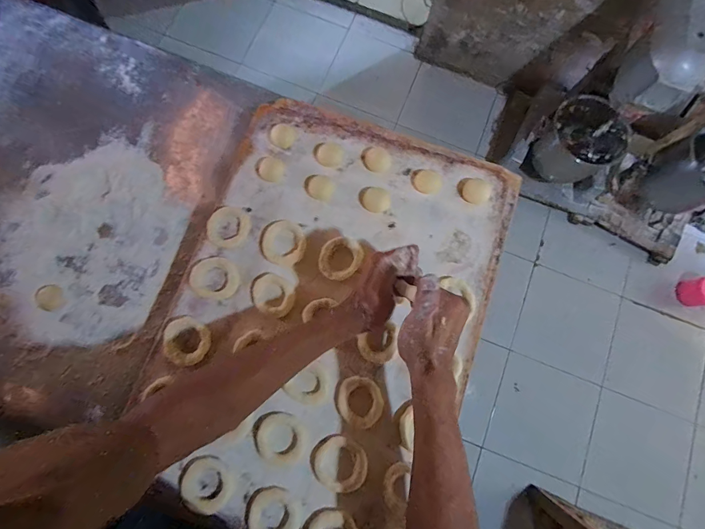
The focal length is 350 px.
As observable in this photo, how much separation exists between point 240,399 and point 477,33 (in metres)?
1.741

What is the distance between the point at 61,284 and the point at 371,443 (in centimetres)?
53.1

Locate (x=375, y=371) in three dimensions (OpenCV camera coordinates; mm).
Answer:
(31, 143, 468)

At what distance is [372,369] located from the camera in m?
0.468

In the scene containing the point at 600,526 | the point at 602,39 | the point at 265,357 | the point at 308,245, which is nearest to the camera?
the point at 265,357

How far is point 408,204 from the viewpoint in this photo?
0.525 m

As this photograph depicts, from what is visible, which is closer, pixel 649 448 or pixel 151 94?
pixel 151 94

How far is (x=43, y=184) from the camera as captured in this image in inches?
22.45

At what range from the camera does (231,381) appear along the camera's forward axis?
42.7 cm

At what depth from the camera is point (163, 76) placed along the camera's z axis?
622 millimetres

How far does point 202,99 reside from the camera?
619 mm

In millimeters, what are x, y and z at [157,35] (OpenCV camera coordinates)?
(-935, -1099, 1674)

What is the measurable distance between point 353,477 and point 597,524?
1285 mm

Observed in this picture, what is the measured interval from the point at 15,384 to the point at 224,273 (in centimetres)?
37.7

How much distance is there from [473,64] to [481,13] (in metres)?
0.219

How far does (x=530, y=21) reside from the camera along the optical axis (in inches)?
55.16

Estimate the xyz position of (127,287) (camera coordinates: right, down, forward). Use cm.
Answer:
(-35.5, 3.6, 55.1)

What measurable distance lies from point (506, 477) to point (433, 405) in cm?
127.2

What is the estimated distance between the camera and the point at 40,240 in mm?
551

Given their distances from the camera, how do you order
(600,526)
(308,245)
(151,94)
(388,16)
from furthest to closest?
(388,16) → (600,526) → (151,94) → (308,245)

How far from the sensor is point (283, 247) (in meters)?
0.505

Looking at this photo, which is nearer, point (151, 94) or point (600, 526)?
point (151, 94)
